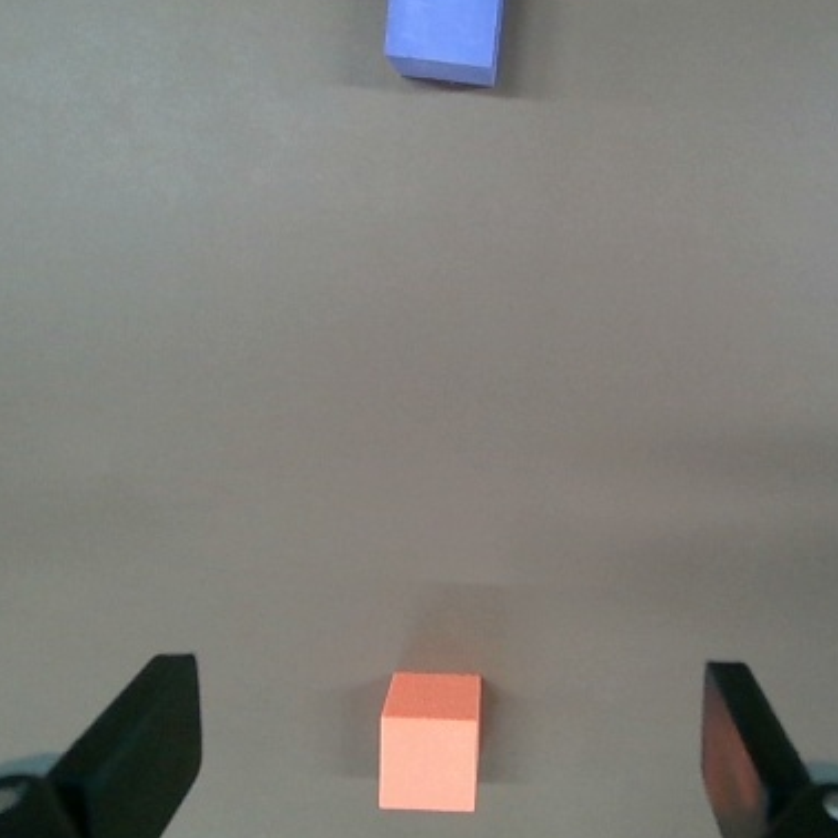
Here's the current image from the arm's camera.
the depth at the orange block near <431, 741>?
21.0 inches
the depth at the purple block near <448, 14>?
18.2 inches
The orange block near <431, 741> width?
2.5 inches
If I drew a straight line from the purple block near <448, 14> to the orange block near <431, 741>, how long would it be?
17.0 inches
